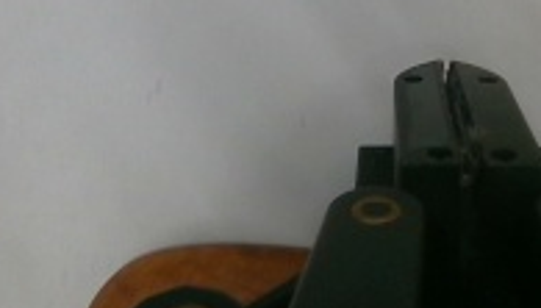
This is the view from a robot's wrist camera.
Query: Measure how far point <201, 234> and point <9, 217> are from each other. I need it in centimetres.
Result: 2.9 cm
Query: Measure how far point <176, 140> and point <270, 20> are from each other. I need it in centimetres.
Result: 2.8 cm
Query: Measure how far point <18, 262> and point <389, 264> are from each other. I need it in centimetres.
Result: 6.4 cm
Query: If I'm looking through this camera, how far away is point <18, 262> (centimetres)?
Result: 10.2 cm
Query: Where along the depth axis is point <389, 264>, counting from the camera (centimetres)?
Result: 6.2 cm
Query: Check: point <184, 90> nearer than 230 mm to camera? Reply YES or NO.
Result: YES
